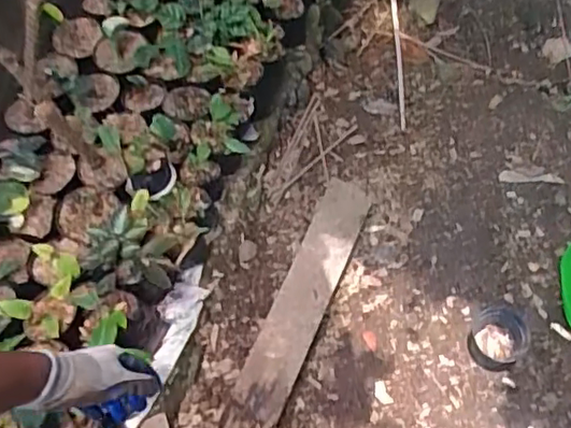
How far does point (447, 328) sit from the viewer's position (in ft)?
4.491

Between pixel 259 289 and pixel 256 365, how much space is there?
7.61 inches

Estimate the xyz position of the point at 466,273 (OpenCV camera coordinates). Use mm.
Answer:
(419, 139, 1414)

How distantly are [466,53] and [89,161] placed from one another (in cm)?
110.9

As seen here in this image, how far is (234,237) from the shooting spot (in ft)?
5.028

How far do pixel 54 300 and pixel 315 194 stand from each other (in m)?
0.642

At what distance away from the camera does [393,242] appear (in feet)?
4.899

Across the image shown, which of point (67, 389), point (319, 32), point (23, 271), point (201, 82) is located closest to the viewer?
point (67, 389)

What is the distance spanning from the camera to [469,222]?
4.817ft

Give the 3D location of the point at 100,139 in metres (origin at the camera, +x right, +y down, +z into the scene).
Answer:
(-0.432, -0.174, 1.530)

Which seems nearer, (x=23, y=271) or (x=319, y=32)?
(x=23, y=271)

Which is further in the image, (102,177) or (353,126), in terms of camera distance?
(353,126)

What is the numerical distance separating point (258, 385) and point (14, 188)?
2.293ft

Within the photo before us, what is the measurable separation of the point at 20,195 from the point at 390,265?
2.796ft

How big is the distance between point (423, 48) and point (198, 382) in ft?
3.858

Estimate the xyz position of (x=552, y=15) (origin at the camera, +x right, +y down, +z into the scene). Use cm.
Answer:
(77.8, -57.5, 178.4)

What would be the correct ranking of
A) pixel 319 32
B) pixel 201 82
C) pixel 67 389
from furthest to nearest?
1. pixel 319 32
2. pixel 201 82
3. pixel 67 389

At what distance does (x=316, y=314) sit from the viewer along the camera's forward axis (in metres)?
1.378

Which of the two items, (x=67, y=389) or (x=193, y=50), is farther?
(x=193, y=50)

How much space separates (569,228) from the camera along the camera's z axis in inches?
57.04

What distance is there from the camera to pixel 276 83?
5.429 feet

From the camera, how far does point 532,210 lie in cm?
146.4

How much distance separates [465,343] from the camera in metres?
1.340
